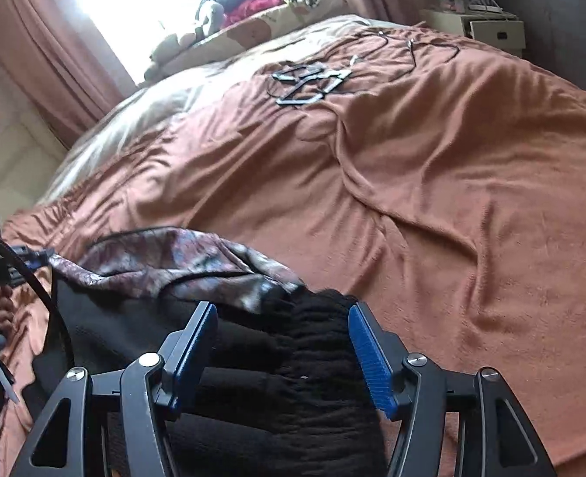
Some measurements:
Of the surface at column 273, row 160 and the surface at column 361, row 39, the one sitting further away is the surface at column 361, row 39.
The distance from the camera to the surface at column 450, row 46 comes out to 36 cm.
The distance between the lens and the surface at column 149, row 398 is 6 cm.
The distance from the camera to the surface at column 154, row 215 comes out to 34 cm.
Checking the surface at column 468, row 65 against the surface at column 165, row 382, the one with less depth is the surface at column 165, row 382.
